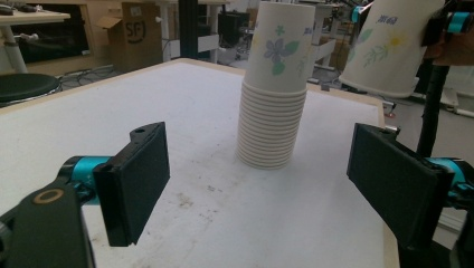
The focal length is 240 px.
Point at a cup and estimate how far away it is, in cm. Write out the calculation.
Pixel: (387, 46)
Edges: (361, 30), (423, 52)
Size in the image = √((423 − 361)² + (52 − 30)²) = 66 px
True size ≈ 5.5 cm
Distance = focal length × true size / size in the image = 240 × 5.5 / 66 = 20.0 cm
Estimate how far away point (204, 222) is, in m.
0.213
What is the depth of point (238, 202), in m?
0.237
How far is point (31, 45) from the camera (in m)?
2.027
